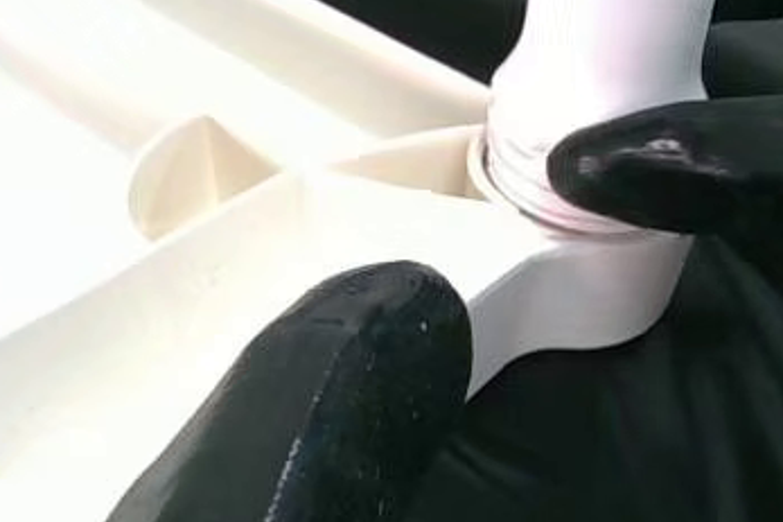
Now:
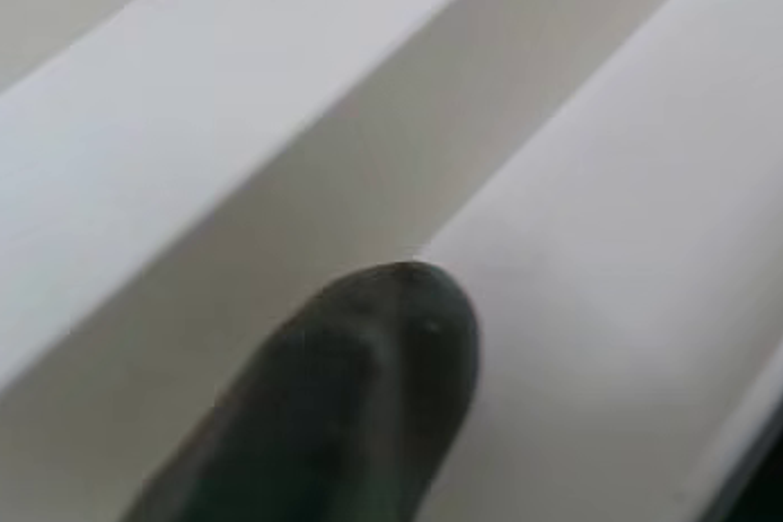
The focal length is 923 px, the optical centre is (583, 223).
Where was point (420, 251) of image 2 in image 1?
out of view
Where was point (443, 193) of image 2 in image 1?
out of view
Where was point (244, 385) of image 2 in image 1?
on the gripper
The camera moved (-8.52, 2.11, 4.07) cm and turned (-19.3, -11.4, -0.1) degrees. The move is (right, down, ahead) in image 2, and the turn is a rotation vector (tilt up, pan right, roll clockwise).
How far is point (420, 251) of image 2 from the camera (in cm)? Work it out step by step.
Same point in image 1: out of view, so can't triangulate
Depth ≈ 12.1 cm
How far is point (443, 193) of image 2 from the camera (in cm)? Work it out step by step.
Same point in image 1: out of view, so can't triangulate
Depth ≈ 12.3 cm
